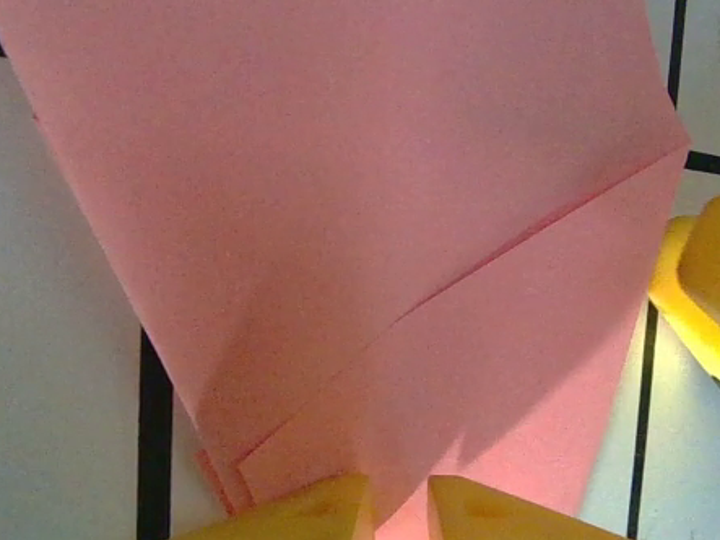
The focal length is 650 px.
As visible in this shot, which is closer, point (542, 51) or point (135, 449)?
point (135, 449)

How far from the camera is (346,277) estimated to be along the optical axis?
0.086 metres

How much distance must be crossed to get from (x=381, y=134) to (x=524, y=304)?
3.9 centimetres

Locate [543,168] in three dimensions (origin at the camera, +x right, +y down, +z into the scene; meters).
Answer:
(0.030, -0.017, 0.105)

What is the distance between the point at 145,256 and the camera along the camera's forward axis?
7.3cm

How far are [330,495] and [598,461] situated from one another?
0.067 m

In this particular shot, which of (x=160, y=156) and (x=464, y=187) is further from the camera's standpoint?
(x=464, y=187)

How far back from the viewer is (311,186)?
8.2 centimetres

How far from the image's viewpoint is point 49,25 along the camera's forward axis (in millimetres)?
65

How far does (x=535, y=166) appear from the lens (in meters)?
0.104

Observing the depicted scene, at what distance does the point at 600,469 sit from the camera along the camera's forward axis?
4.94 inches

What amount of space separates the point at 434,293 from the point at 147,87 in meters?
0.048

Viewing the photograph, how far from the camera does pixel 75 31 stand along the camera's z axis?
6.6cm

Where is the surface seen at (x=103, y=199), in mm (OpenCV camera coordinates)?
(-27, -8, 70)

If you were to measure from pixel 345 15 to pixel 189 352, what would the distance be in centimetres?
4.6

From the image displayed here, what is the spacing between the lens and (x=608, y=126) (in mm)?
113

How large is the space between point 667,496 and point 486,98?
0.101 m

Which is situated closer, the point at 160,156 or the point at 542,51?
the point at 160,156

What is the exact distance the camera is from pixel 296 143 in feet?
0.262

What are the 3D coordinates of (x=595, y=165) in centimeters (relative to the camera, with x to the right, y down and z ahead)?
(4.2, -1.9, 11.2)
